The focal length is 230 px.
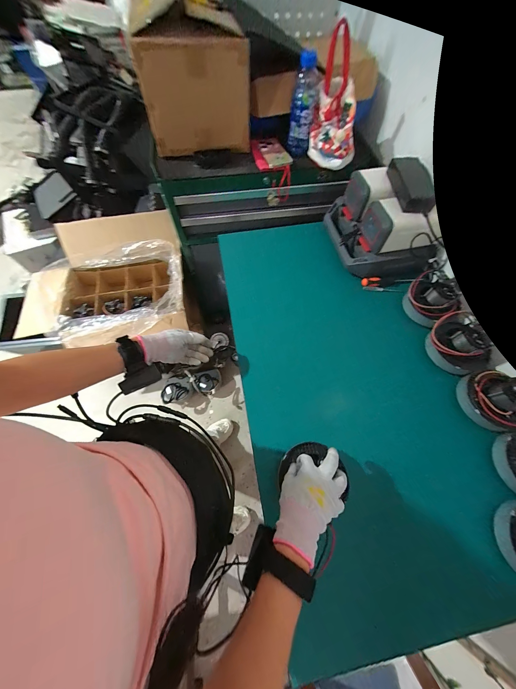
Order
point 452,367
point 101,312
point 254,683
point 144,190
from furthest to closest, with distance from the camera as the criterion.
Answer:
1. point 144,190
2. point 101,312
3. point 452,367
4. point 254,683

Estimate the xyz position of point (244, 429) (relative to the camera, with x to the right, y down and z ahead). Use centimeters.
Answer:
(-6.9, 44.8, 123.6)

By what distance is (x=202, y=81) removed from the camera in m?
0.621

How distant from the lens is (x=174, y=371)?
1.239m

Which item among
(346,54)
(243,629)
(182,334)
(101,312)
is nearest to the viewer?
(243,629)

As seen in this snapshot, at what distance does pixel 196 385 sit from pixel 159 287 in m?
0.522

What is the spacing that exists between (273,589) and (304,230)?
2.830 feet

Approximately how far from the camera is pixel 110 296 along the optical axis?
1.121 metres

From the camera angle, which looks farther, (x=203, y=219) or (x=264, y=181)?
(x=203, y=219)

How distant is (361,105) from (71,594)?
4.110ft

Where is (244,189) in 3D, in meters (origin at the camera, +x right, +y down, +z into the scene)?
(-0.044, -0.497, 0.754)

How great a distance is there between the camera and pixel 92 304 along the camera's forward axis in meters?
1.143

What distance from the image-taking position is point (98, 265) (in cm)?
115.5

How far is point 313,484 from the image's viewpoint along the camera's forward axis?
35.0cm

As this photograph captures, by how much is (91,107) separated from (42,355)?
148.0 centimetres

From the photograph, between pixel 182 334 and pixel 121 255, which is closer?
pixel 182 334

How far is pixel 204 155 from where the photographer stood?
74.5 cm

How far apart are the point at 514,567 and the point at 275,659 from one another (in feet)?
1.525

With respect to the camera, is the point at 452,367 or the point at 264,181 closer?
the point at 452,367

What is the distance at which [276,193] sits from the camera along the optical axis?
2.551ft

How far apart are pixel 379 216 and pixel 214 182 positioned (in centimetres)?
49.0

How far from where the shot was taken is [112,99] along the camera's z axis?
106.3cm

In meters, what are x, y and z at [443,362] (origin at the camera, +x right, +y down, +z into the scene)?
(0.445, 0.044, 0.564)
